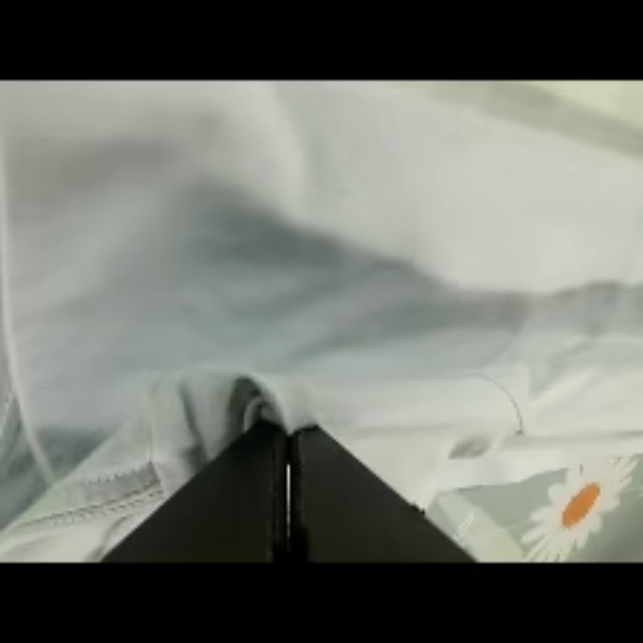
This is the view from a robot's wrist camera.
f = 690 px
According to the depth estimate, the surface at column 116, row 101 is 0.194m from the camera.
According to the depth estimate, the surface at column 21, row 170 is 0.189m from the camera.
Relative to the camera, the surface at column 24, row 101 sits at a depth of 0.182m.
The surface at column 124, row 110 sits 0.196m from the camera.
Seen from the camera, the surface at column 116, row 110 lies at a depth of 0.195m.
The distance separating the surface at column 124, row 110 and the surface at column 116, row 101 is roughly 0.003m.
